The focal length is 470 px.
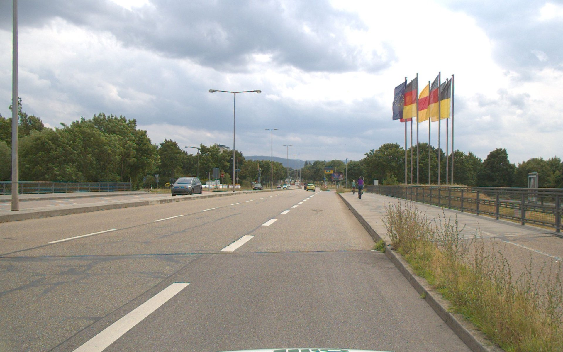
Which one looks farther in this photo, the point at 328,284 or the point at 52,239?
the point at 52,239

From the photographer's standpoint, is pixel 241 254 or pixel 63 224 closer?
pixel 241 254

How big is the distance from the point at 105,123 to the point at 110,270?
59862 millimetres

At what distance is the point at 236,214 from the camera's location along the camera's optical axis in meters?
20.5

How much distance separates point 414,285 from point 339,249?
3635 mm

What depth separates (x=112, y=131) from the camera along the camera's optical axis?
61.5m

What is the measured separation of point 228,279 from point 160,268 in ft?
4.20

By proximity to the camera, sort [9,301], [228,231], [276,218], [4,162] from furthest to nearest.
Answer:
1. [4,162]
2. [276,218]
3. [228,231]
4. [9,301]

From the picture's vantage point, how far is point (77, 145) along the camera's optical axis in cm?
5185

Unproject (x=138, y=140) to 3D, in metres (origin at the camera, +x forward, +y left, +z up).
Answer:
(63.02, 19.63, 4.18)

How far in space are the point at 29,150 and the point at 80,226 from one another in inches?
1707

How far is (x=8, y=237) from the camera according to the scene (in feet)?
35.8

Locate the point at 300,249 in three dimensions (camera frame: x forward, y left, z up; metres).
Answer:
(10.43, -0.32, -1.61)

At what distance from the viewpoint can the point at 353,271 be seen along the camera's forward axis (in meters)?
8.16

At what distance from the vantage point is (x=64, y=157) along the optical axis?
60176 millimetres

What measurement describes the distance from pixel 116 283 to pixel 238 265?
2245mm

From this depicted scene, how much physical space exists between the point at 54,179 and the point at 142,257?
46244mm

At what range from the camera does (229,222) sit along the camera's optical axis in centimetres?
1634

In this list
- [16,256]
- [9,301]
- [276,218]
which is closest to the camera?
[9,301]

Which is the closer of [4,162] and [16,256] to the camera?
[16,256]

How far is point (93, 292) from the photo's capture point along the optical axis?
6202mm

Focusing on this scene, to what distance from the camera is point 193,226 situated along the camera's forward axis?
14.6m

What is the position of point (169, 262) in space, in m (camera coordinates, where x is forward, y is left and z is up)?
(8.42, 2.07, -1.52)
